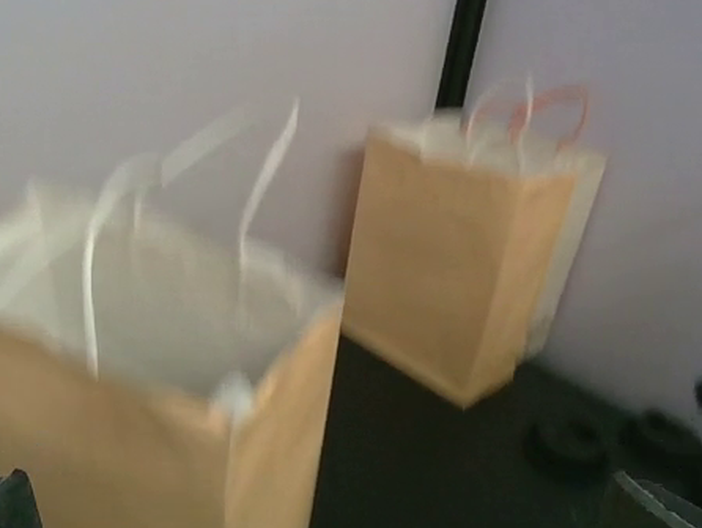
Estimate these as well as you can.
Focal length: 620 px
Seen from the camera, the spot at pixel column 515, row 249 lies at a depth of 65.0 cm.
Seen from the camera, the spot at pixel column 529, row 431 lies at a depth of 69.1 cm.
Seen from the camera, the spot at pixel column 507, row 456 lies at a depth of 64.7 cm.
